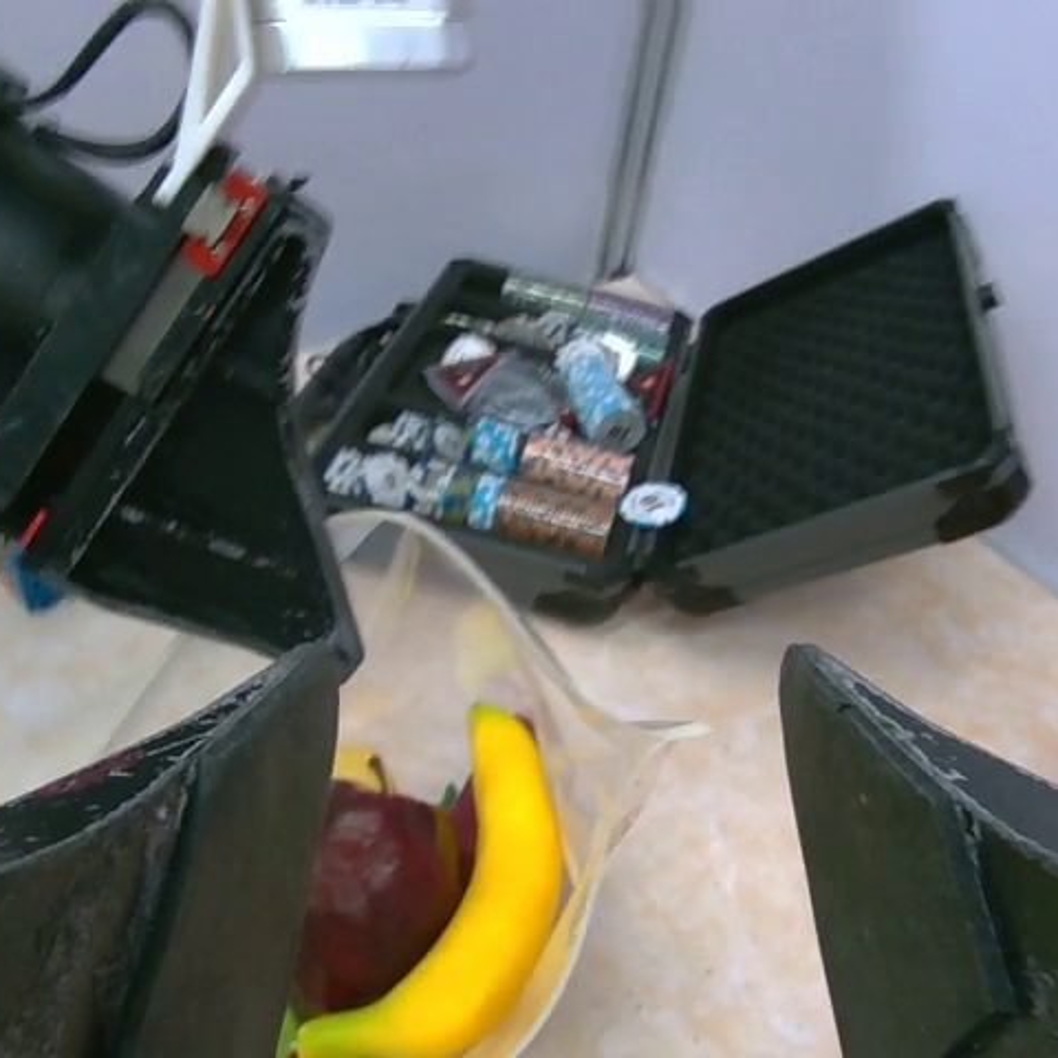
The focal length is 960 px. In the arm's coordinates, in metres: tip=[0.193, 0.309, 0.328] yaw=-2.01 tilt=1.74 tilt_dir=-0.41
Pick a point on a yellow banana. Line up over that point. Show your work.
Yellow banana: at (452, 997)
Going straight down, the gripper lands: below the picture
Gap right in the picture ≈ -0.003 m
Gap up in the picture ≈ 0.043 m
Picture right, in the arm's axes = (cos(yaw), sin(yaw)) = (cos(-2.01), sin(-2.01)) = (-0.425, -0.905)
Picture up, in the arm's axes = (-sin(yaw), cos(yaw)) = (0.905, -0.425)
Move = gap right · picture right + gap up · picture up = -0.003 · (-0.425, -0.905) + 0.043 · (0.905, -0.425) = (0.040, -0.016) m
New position = tip + move = (0.193, 0.309) + (0.040, -0.016) = (0.233, 0.293) m
Length of the move = √(0.040² + (-0.016)²) = 0.043 m
Lined up to begin with (within 0.02 m)? 0.043 ≥ 0.02, so no
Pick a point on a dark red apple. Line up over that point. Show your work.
Dark red apple: at (389, 891)
Going straight down, the gripper lands: below the picture
Gap right in the picture ≈ -0.030 m
Gap up in the picture ≈ 0.073 m
Picture right, in the arm's axes = (cos(yaw), sin(yaw)) = (cos(-2.01), sin(-2.01)) = (-0.425, -0.905)
Picture up, in the arm's axes = (-sin(yaw), cos(yaw)) = (0.905, -0.425)
Move = gap right · picture right + gap up · picture up = -0.030 · (-0.425, -0.905) + 0.073 · (0.905, -0.425) = (0.079, -0.004) m
New position = tip + move = (0.193, 0.309) + (0.079, -0.004) = (0.272, 0.305) m
Length of the move = √(0.079² + (-0.004)²) = 0.079 m
Lined up to begin with (within 0.02 m)? 0.079 ≥ 0.02, so no
